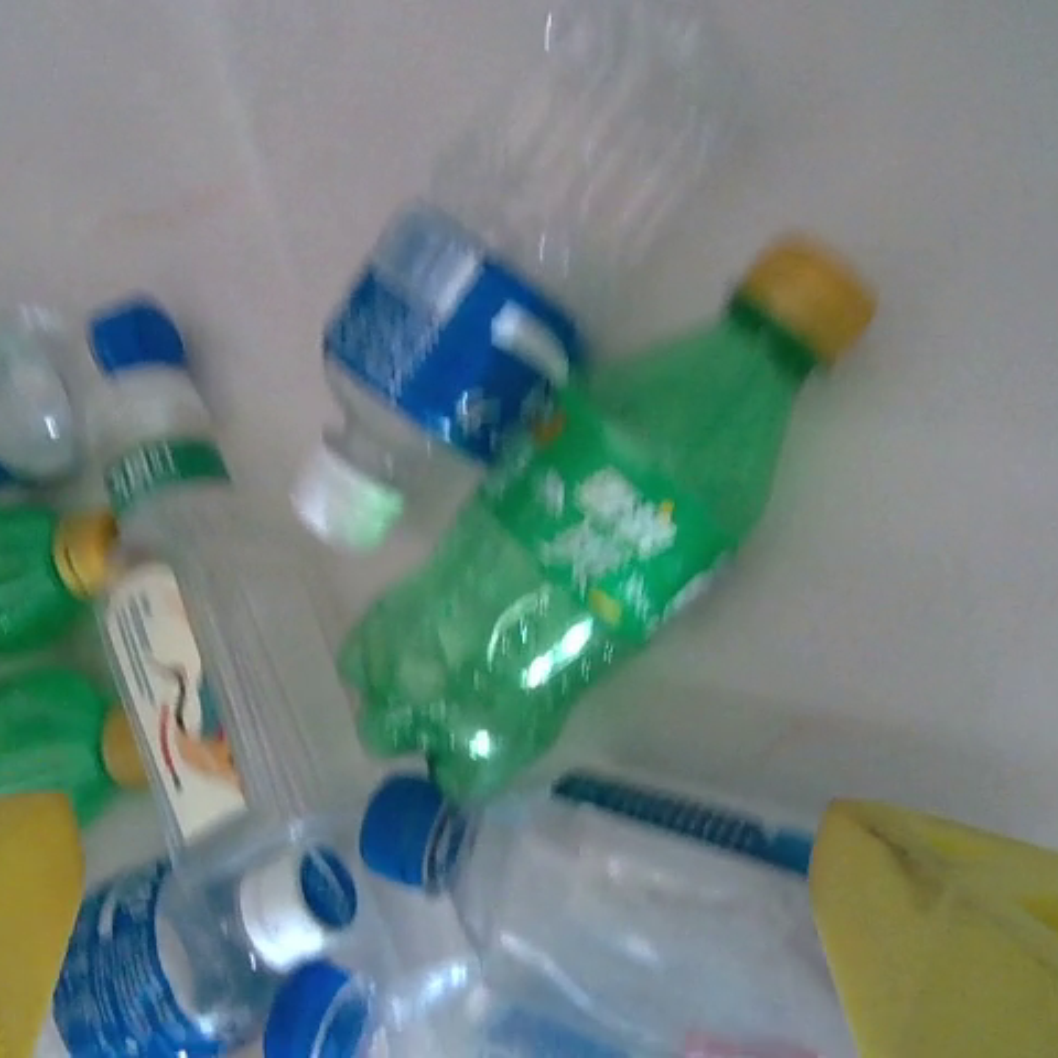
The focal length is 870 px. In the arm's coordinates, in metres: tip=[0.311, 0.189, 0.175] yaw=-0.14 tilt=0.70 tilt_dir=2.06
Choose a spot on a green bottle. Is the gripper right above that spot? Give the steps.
Green bottle: pixel (594, 534)
Going straight down, the gripper lands at: (704, 694)
Offset right in the image ≈ -0.013 m
Offset up in the image ≈ 0.041 m
Image right, in the arm's axes = (cos(yaw), sin(yaw)) = (cos(-0.14), sin(-0.14)) = (0.990, -0.140)
Image up, in the arm's axes = (-sin(yaw), cos(yaw)) = (0.140, 0.990)
Move = offset right × image right + offset up × image up = -0.013 × (0.990, -0.140) + 0.041 × (0.140, 0.990) = (-0.007, 0.042) m
Goal = tip + move = (0.311, 0.189) + (-0.007, 0.042) = (0.304, 0.231) m
Distance to move = √((-0.007)² + 0.042²) = 0.043 m
Lined up (within 0.02 m)? 0.043 ≥ 0.02, so no
